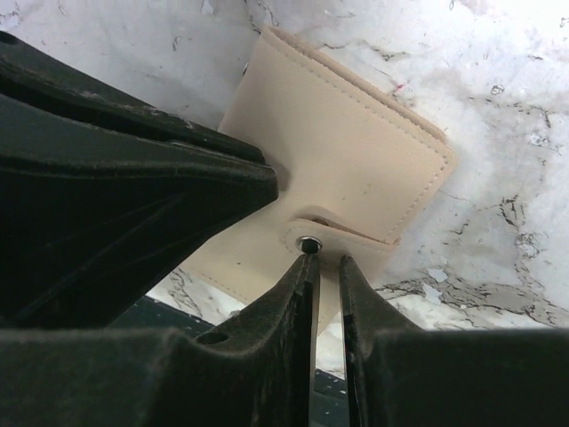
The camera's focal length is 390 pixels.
What is the current distance between the fingertips and the silver snap button at 308,242? No need to be exact. -> 1 cm.
